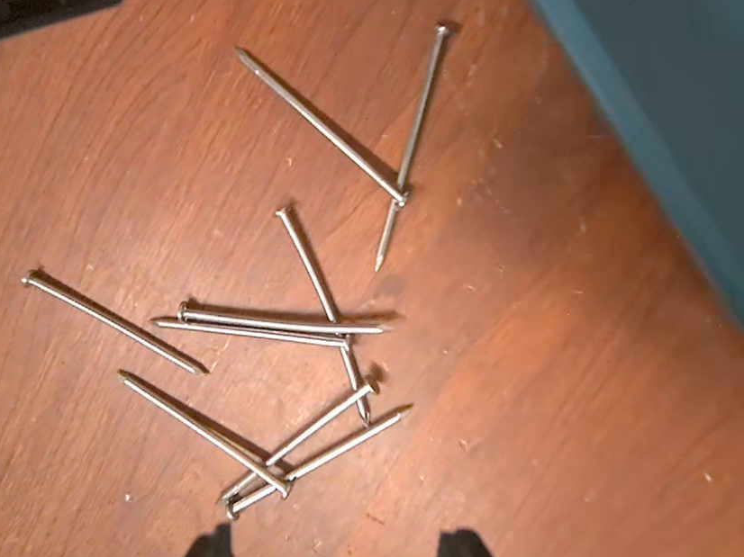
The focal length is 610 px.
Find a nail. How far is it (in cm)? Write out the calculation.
Pixel: (36, 278)
Opposite edges: (27, 274), (207, 369)
Span in pixels = sqrt((207 - 27)^2 + (369 - 274)^2) = 204 px
True span: about 7.3 cm
Distance from the camera = focal length * true span / span in pixels = 610 * 7.3 / 204 = 21.8 cm
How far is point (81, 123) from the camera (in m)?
0.21
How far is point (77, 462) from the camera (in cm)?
22.6
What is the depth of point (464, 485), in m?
0.20
